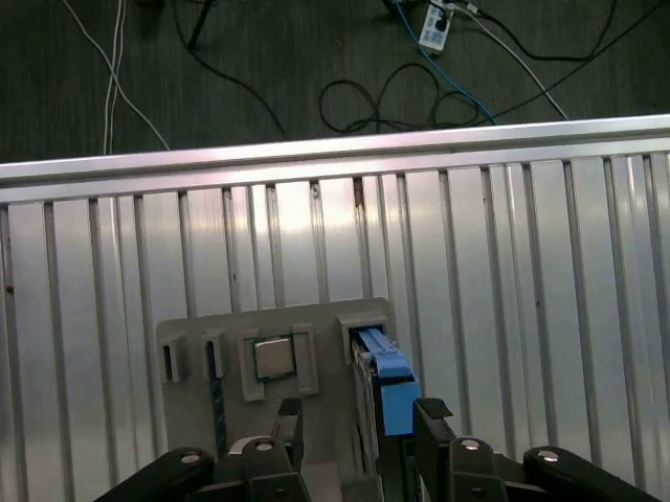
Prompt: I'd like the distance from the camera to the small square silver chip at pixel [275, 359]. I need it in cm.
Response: 35.7 cm.

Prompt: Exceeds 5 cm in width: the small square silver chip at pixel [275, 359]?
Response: No.

